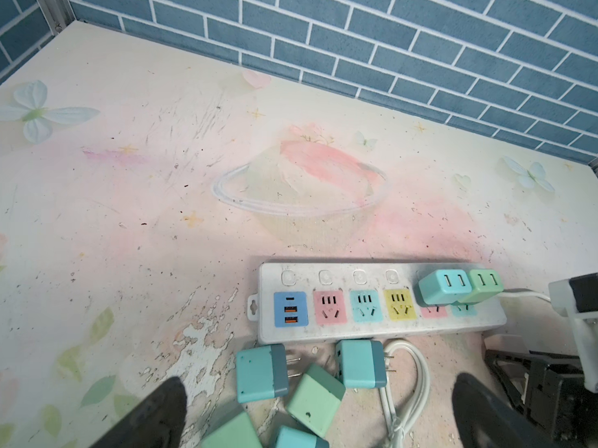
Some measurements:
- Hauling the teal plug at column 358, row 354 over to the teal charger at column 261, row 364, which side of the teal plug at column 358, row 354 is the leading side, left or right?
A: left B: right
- A: left
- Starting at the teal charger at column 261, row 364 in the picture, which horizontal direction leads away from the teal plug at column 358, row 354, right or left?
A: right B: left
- B: left
